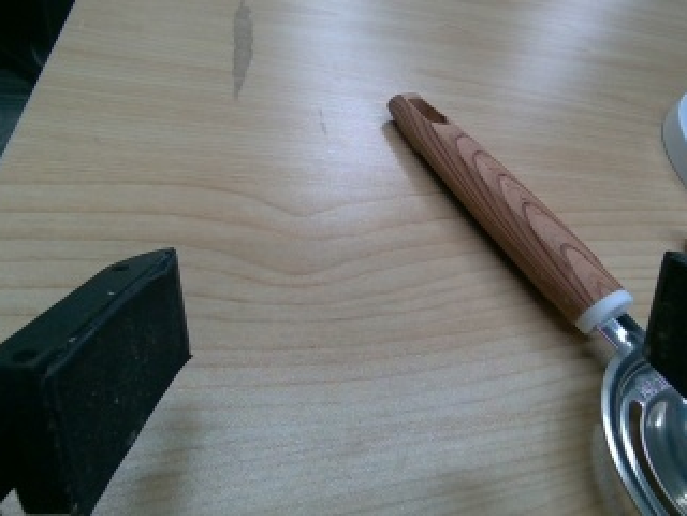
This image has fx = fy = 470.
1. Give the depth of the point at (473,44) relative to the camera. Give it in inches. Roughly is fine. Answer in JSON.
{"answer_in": 11}
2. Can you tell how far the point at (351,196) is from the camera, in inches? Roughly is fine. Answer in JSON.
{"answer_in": 7}
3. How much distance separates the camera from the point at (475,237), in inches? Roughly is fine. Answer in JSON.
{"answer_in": 6}
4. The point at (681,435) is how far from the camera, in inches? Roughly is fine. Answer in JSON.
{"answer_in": 4}
